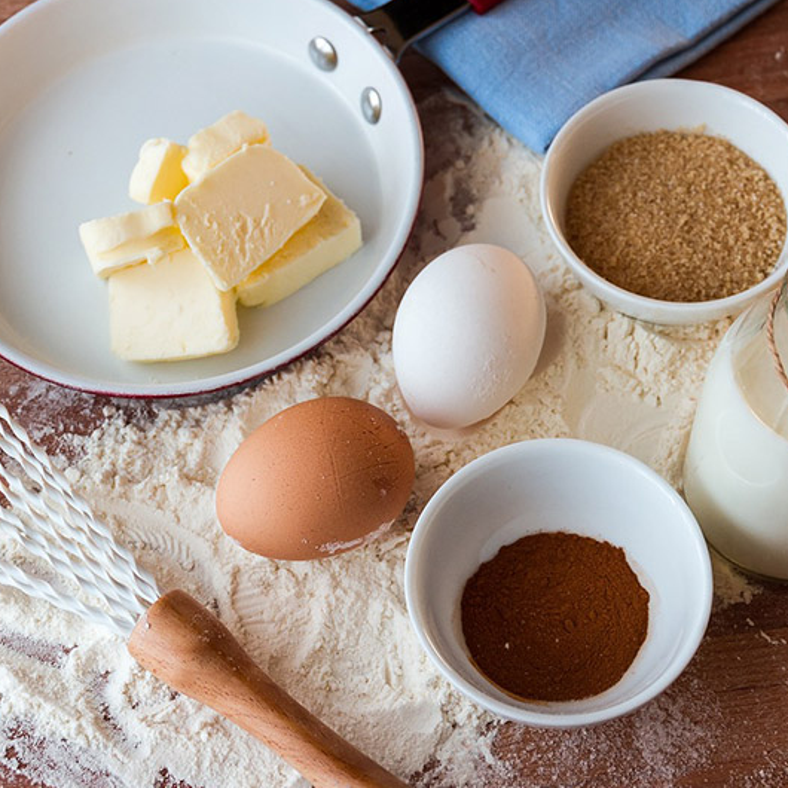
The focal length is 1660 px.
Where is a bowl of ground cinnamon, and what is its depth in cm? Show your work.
Location: (559, 582)
Opposite edges: (408, 555), (708, 608)
Size in pixels = sqrt((708 - 408)^2 + (608 - 555)^2) = 305 px
True size ≈ 8.5 cm
Depth = focal length * true size / size in pixels = 1660 * 8.5 / 305 = 46.3 cm
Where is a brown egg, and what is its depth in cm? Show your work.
Location: (315, 480)
Opposite edges: (217, 518), (409, 442)
Size in pixels = sqrt((409 - 217)^2 + (518 - 442)^2) = 206 px
True size ≈ 5.8 cm
Depth = focal length * true size / size in pixels = 1660 * 5.8 / 206 = 46.7 cm
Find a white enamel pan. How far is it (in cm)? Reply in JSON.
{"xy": [94, 128], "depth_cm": 57.6}
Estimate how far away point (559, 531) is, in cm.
47.8
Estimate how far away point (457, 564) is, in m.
0.473
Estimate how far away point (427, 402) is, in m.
0.487
